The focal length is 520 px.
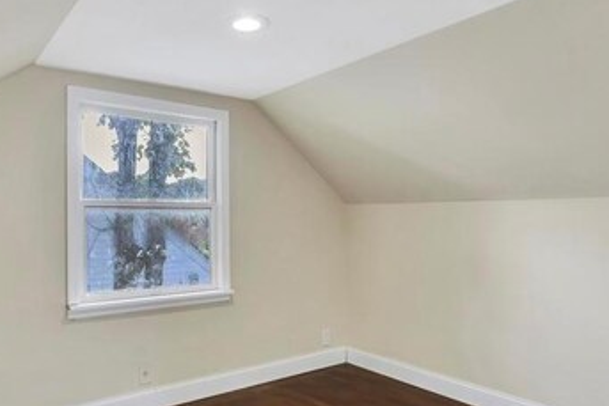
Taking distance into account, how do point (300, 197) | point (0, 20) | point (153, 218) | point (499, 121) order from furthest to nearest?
1. point (300, 197)
2. point (153, 218)
3. point (499, 121)
4. point (0, 20)

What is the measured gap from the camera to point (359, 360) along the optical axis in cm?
424

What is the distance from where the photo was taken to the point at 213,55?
2.74 m

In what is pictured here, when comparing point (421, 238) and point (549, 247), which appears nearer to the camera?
point (549, 247)

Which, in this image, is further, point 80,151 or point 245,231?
point 245,231

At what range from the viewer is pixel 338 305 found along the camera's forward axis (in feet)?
14.1

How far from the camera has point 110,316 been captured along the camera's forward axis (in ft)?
9.87

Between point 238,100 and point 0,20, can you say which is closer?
point 0,20

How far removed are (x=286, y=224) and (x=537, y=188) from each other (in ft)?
5.50

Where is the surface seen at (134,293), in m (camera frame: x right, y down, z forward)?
(-1.09, 0.58, 3.19)

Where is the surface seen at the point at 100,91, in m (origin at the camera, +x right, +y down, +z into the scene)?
(-1.22, -0.67, 3.02)

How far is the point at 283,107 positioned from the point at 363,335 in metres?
1.94

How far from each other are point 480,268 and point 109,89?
8.54 ft

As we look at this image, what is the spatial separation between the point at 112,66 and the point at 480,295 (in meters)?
2.68

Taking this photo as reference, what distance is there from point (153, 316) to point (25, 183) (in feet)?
3.67

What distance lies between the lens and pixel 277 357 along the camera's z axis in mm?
3877

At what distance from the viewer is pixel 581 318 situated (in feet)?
10.0

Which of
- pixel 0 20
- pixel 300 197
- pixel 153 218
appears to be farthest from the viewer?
pixel 300 197

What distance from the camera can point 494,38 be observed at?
2363 mm

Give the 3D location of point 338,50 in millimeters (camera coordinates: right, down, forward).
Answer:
(156, -765, 2696)

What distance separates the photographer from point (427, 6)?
2.19 m

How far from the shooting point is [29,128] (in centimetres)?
275

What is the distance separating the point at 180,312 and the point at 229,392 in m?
0.69
